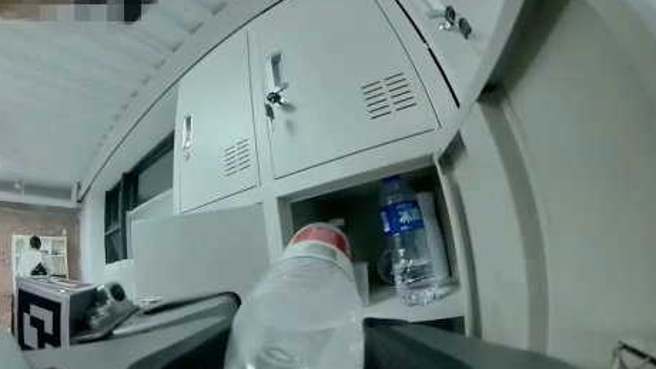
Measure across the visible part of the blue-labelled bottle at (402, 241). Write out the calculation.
True span ≈ 6.2 cm
Edge pixels: (388, 245), (426, 236)
Span in pixels = sqrt((426 - 388)^2 + (245 - 236)^2) = 39 px
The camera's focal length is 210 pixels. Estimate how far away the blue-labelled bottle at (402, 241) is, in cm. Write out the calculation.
Depth = focal length * true span / span in pixels = 210 * 6.2 / 39 = 33.4 cm
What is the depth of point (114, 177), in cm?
271.5
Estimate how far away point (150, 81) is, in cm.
159.4
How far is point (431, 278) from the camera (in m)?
0.302
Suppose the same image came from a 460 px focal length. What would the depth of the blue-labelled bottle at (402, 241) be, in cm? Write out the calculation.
Depth = focal length * true span / span in pixels = 460 * 6.2 / 39 = 73.1 cm
